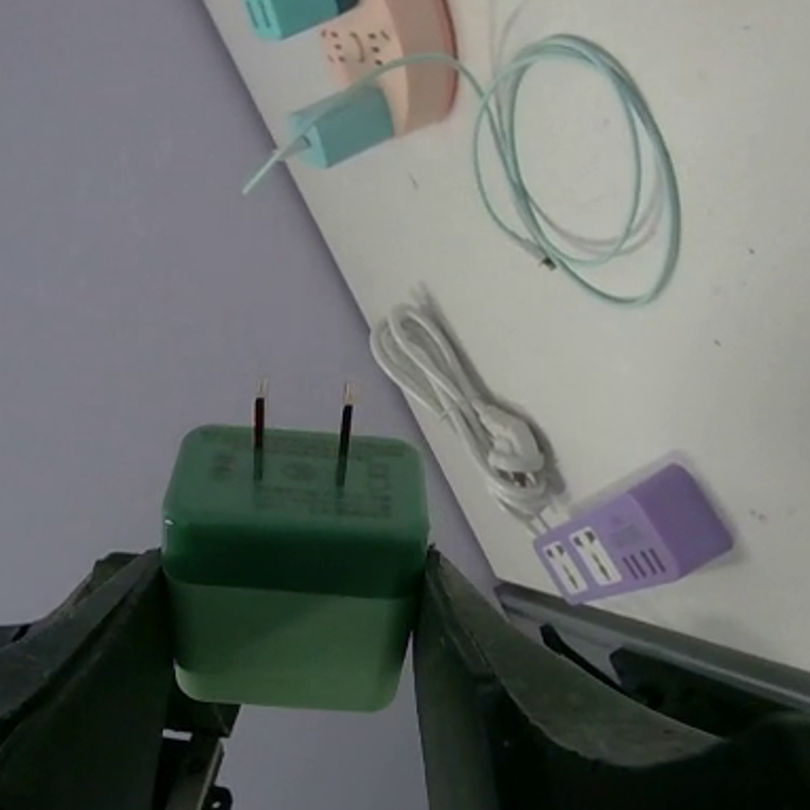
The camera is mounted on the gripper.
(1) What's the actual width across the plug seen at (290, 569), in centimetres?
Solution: 3.9
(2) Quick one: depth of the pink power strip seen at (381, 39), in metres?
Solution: 0.399
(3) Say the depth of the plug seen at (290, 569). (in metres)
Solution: 0.125
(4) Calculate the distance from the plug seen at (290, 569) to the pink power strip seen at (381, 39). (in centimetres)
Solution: 35.5
